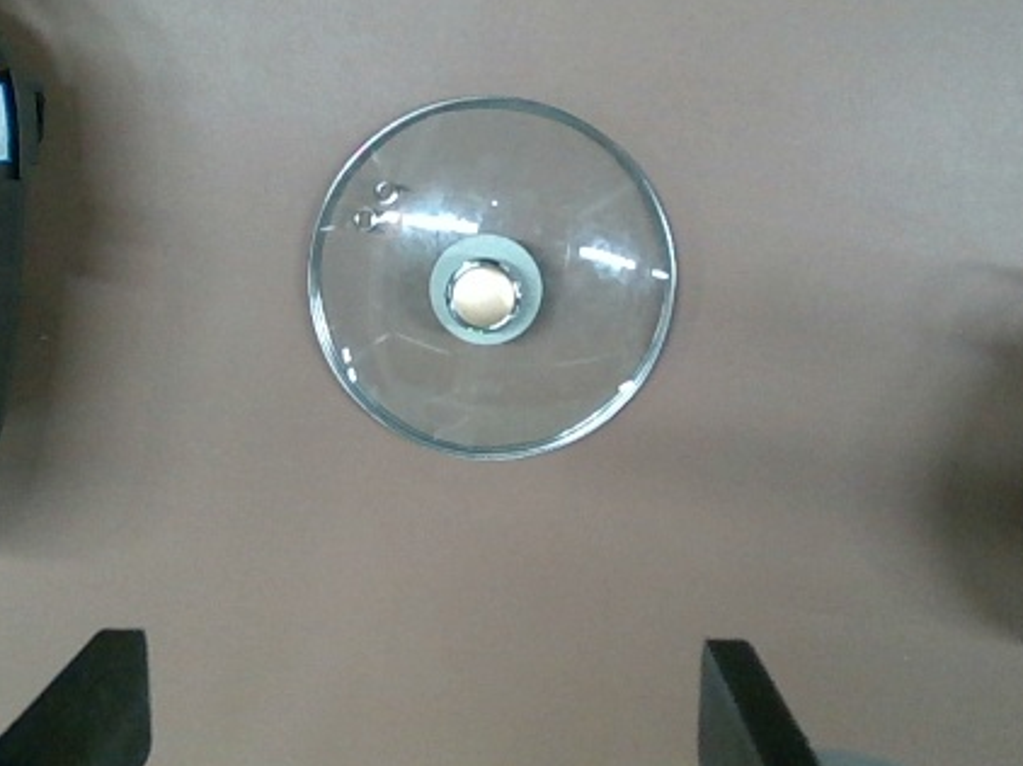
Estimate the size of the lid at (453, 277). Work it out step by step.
Physical size ≈ 24.1 cm
Edges: (309, 277), (675, 277)
Size in pixels = 675 - 309 = 366 px
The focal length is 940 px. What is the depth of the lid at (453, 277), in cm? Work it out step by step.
Depth = focal length * physical size / size in pixels = 940 * 24.1 / 366 = 61.9 cm
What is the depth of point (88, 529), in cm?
66.8
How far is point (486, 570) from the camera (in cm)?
66.3
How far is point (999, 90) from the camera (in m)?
0.588
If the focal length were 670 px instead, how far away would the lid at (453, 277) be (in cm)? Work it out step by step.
Depth = focal length * physical size / size in pixels = 670 * 24.1 / 366 = 44.1 cm
